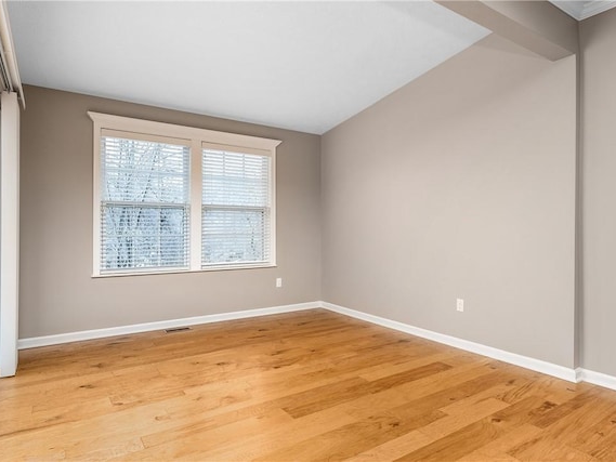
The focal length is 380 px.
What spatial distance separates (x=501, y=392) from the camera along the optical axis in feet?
8.43

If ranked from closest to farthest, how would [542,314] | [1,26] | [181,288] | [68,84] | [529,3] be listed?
[1,26], [529,3], [542,314], [68,84], [181,288]

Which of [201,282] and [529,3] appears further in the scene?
[201,282]

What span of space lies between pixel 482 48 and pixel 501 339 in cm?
251

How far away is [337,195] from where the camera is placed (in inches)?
200

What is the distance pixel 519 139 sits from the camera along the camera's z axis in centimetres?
310

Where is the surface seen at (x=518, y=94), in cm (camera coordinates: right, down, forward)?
(171, -111, 311)

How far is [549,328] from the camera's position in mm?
2899

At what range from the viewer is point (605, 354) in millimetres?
2671

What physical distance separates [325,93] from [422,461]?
358 cm

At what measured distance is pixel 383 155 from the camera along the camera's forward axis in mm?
4375

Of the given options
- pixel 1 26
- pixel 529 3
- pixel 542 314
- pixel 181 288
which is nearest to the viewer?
pixel 1 26

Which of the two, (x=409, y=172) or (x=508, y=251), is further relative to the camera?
(x=409, y=172)

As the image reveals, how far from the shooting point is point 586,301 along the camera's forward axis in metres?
2.77

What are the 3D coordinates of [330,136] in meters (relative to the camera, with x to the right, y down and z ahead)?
(0.31, -1.29, 5.20)

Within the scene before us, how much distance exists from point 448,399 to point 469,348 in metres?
1.13

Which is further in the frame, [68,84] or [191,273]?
[191,273]

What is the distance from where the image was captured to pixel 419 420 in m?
2.18

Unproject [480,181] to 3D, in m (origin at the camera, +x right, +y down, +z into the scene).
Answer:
(1.52, -0.44, 3.39)

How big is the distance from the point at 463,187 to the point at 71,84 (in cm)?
380

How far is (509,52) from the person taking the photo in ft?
10.3

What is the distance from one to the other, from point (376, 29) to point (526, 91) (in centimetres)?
131

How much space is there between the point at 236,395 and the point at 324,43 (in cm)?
290
